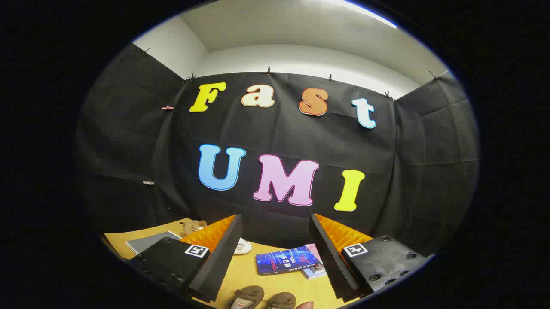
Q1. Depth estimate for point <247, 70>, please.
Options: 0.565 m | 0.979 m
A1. 0.979 m

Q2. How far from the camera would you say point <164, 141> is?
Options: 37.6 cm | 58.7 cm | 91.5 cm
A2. 91.5 cm

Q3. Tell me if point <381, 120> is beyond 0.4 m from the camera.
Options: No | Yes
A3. Yes

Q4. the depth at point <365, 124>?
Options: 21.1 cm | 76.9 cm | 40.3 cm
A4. 76.9 cm

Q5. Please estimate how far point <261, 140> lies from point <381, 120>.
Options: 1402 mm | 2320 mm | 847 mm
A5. 847 mm

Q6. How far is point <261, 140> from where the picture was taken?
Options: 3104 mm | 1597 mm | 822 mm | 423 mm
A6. 822 mm

